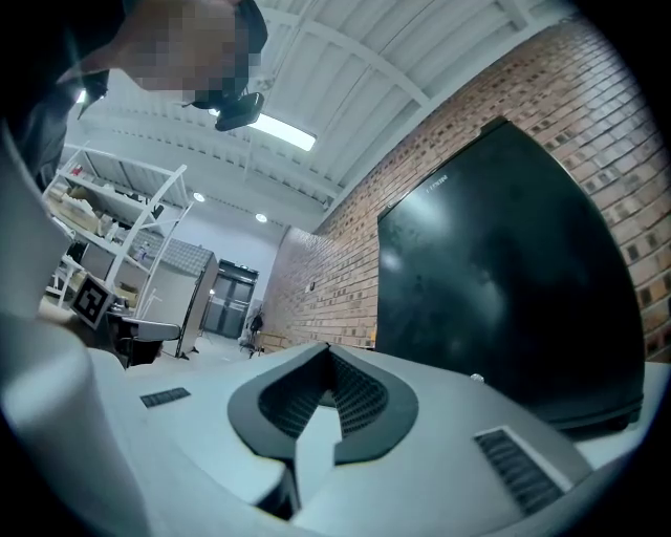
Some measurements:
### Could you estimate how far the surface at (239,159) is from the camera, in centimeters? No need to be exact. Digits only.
189

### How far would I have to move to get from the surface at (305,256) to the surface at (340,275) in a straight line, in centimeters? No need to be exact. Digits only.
131

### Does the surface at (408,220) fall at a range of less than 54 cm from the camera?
yes

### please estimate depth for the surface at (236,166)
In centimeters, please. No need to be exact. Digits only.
196

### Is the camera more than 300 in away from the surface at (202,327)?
no

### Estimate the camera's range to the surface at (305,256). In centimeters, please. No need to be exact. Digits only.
252

